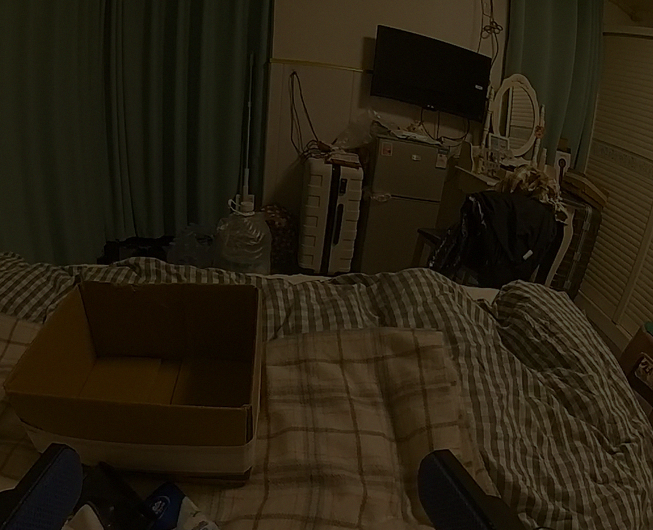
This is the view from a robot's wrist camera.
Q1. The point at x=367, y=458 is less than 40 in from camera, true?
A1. Yes

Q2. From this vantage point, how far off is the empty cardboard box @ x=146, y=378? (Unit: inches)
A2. 16.9 in

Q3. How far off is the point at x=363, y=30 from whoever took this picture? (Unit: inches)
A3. 81.2 in

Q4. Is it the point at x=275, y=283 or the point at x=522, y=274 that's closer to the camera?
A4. The point at x=275, y=283

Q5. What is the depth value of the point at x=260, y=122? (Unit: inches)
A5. 87.7 in

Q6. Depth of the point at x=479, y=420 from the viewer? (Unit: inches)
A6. 15.6 in

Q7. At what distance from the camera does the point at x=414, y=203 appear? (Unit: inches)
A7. 82.8 in

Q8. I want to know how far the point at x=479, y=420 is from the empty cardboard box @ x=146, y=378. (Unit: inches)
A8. 15.2 in

